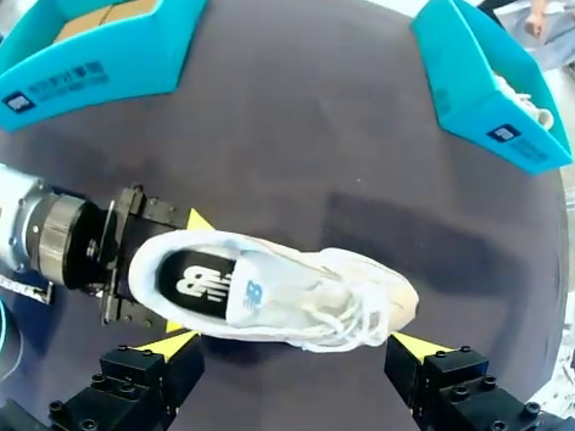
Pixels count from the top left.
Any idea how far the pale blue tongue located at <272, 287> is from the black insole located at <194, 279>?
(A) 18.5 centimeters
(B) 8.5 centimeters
B

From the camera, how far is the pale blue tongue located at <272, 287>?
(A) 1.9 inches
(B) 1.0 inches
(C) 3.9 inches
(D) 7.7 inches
D

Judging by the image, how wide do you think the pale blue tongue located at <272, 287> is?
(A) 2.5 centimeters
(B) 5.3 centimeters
B

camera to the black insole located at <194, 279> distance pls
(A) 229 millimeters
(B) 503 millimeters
A

